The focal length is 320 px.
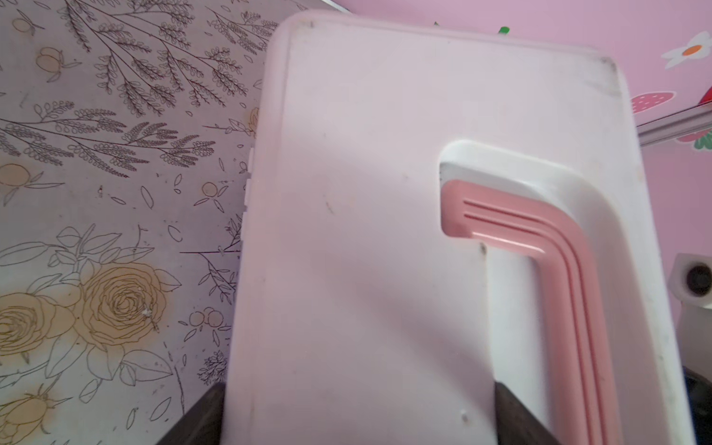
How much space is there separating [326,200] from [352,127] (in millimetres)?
24

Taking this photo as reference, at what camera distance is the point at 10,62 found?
16.5 cm

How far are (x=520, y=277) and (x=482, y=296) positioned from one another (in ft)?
0.096

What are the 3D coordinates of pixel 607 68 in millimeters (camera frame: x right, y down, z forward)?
(96, -55, 120)

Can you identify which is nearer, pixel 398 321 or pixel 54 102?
pixel 398 321

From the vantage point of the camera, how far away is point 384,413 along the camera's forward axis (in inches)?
3.27

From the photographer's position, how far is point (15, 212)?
15.7 cm

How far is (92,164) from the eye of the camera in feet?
0.581

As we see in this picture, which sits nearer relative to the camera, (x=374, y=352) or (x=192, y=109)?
(x=374, y=352)

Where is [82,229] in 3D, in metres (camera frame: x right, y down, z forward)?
(-0.145, 0.003, 0.171)

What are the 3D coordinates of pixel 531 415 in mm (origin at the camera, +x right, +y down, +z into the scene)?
(43, 44, 77)

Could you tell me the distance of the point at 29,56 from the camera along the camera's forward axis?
6.66 inches

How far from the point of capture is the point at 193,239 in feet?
0.657

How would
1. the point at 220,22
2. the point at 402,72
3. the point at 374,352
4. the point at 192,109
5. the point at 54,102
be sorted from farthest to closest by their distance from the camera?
the point at 220,22
the point at 192,109
the point at 54,102
the point at 402,72
the point at 374,352

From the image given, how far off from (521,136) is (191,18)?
0.231 meters

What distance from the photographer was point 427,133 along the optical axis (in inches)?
4.05

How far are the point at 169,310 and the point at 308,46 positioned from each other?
0.161 m

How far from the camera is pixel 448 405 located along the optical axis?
85 millimetres

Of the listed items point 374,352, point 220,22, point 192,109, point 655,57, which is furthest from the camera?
point 655,57

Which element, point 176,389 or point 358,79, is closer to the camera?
point 358,79

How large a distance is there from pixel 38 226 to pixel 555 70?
0.244 meters

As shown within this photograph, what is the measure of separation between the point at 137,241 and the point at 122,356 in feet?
0.189

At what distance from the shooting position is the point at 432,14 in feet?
1.128
